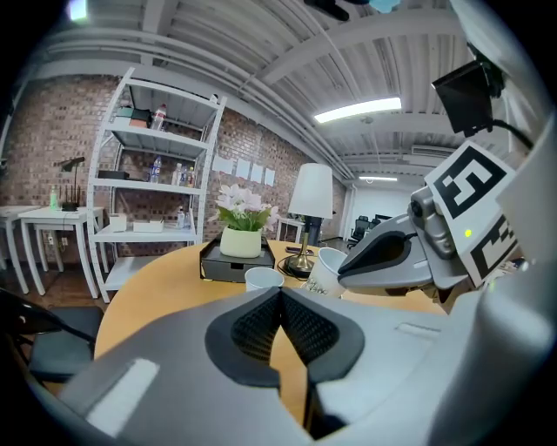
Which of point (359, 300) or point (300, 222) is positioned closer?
point (359, 300)

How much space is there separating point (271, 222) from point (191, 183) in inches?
41.81

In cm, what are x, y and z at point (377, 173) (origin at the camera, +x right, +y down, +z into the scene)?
(350.3, -170.9, 379.8)

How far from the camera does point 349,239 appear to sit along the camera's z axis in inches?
193.01

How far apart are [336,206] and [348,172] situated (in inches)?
57.42

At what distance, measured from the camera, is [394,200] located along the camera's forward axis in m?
3.65

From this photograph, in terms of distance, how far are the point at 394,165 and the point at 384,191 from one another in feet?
4.95

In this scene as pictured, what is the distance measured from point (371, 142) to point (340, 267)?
3.79 metres

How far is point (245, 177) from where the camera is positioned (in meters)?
1.99

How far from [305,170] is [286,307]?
0.39m

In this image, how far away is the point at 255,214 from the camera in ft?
1.26

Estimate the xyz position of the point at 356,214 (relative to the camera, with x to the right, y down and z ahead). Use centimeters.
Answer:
(307.2, -29.7, 465.3)

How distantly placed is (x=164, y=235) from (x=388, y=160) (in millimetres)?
4510

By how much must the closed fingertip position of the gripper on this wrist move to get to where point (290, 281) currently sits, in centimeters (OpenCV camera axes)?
(3.1, 13.0, 27.2)

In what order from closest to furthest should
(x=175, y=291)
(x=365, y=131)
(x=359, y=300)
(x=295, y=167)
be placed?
(x=175, y=291)
(x=359, y=300)
(x=365, y=131)
(x=295, y=167)

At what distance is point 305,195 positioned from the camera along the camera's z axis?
1.280ft

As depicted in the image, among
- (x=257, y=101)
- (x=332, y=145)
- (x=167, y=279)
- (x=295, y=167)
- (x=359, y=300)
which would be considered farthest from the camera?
(x=332, y=145)

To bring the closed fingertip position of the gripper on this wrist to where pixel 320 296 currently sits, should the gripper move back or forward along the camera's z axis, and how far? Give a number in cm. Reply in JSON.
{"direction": "back", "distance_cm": 2.5}

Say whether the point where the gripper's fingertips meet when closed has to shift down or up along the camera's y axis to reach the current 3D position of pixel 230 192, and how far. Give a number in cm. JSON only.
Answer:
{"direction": "up", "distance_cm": 13.2}

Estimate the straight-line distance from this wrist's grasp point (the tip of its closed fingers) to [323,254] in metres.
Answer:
0.11

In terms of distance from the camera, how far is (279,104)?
171.4cm

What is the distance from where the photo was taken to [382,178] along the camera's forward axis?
3.25 m

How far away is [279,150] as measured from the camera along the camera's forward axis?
2365 millimetres

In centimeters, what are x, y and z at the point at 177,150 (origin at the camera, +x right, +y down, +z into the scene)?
(-105.9, -76.3, 108.0)

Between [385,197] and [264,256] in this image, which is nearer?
[264,256]

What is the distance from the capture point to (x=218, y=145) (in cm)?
158.0

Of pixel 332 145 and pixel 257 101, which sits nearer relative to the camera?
pixel 257 101
